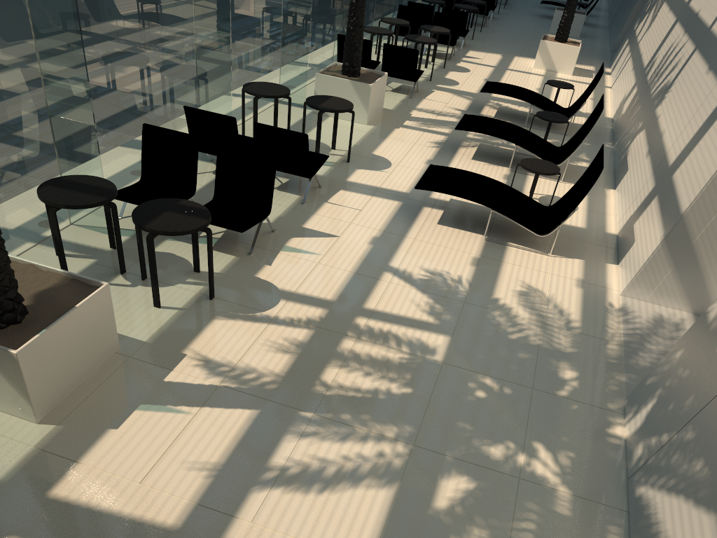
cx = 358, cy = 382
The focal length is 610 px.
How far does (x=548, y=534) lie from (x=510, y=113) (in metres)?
10.3

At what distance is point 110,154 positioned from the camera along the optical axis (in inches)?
274

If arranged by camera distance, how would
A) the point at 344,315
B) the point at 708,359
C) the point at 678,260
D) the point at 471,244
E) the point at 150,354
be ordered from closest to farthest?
the point at 708,359
the point at 150,354
the point at 344,315
the point at 678,260
the point at 471,244

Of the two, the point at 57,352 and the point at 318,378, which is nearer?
the point at 57,352

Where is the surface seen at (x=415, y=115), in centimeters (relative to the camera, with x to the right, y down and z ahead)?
(106, -494, 1129)

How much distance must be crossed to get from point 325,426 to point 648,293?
427cm

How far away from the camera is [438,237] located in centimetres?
749

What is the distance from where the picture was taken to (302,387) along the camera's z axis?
5.05 m

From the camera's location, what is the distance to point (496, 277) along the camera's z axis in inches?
271

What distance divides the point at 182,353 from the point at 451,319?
103 inches

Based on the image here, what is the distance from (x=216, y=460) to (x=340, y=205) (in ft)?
15.1

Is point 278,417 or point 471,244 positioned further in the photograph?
point 471,244

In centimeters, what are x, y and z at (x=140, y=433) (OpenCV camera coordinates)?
(-159, 37, 444)

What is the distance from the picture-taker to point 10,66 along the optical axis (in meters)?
5.36

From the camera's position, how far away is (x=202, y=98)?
835 centimetres

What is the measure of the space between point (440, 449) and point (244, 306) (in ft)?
7.96

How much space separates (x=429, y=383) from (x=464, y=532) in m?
1.55

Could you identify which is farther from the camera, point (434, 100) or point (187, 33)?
point (434, 100)

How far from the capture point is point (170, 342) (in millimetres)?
5305

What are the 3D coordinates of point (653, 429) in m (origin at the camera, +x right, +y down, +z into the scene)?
(2.25, 0.35, 4.65)

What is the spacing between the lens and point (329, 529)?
400 centimetres

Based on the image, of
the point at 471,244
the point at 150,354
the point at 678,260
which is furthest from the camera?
the point at 471,244

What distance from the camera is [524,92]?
464 inches
